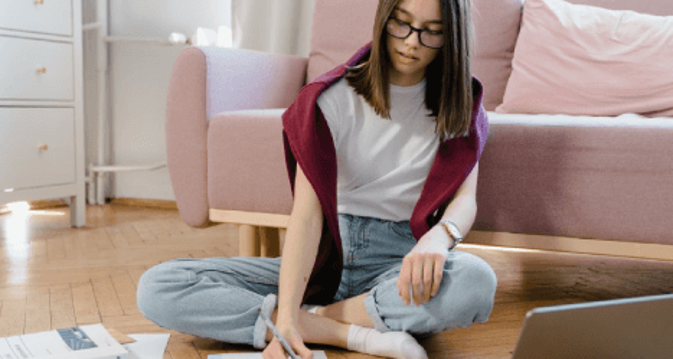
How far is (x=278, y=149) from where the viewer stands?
166cm

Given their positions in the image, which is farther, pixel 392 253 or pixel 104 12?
pixel 104 12

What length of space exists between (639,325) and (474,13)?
1.41m

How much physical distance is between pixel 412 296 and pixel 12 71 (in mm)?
1722

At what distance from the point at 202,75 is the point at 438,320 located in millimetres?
854

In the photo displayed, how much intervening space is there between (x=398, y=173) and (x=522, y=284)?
67cm

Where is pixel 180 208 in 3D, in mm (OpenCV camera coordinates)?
(-372, 69, 1811)

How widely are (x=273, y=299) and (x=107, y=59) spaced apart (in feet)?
7.24

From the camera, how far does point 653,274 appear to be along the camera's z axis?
76.6 inches

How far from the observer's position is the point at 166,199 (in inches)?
123

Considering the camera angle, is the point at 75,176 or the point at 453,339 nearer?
the point at 453,339

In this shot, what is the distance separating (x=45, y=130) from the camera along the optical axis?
8.09 ft

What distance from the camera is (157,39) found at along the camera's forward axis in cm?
287

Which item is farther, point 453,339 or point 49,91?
point 49,91

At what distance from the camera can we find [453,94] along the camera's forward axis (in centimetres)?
127

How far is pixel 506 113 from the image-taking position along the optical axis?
6.31 feet

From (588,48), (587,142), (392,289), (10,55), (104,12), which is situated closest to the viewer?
(392,289)

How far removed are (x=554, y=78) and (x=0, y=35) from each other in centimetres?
162

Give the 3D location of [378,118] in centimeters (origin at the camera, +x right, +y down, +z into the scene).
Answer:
(7, -11, 131)

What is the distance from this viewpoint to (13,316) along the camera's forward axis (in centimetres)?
147

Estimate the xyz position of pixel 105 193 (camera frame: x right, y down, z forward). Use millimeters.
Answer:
(-986, 62, 3247)

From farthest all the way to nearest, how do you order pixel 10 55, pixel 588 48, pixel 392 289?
pixel 10 55 → pixel 588 48 → pixel 392 289

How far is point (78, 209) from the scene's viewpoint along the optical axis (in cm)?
259
